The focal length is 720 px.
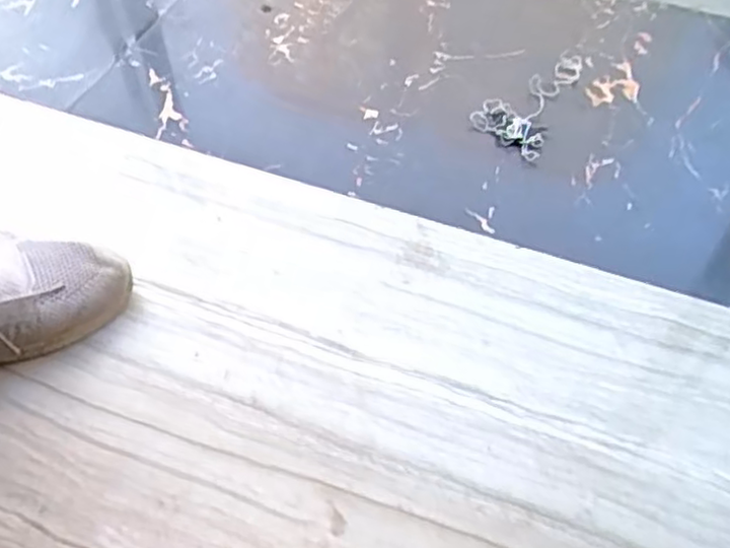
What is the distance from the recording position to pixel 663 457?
0.47 m

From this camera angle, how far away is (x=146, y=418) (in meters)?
0.48

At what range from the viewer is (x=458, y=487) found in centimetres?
45.5

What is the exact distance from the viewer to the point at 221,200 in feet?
1.98

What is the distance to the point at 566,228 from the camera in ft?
1.93

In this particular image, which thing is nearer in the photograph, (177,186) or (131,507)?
(131,507)

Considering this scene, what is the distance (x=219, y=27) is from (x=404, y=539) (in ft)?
1.78

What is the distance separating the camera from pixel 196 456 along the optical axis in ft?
1.53

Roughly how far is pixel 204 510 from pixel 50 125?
404mm

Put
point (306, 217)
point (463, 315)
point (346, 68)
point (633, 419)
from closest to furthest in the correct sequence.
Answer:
point (633, 419) < point (463, 315) < point (306, 217) < point (346, 68)

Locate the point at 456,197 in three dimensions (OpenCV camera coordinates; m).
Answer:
(0.077, -0.064, 0.601)

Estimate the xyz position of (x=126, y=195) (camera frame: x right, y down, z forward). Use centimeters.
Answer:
(-20.3, -6.7, 61.1)

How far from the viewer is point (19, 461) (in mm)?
462

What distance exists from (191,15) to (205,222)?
291 millimetres

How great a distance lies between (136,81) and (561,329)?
0.46m

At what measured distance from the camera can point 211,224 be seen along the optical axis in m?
0.59

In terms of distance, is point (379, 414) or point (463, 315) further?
point (463, 315)

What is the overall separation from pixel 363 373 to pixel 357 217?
0.15 meters

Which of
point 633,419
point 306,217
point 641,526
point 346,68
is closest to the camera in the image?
point 641,526

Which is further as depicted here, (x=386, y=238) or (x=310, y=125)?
(x=310, y=125)

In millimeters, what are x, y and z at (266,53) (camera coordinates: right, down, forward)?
(-99, -222, 721)

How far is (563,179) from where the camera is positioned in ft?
2.03

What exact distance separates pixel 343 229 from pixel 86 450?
0.830ft
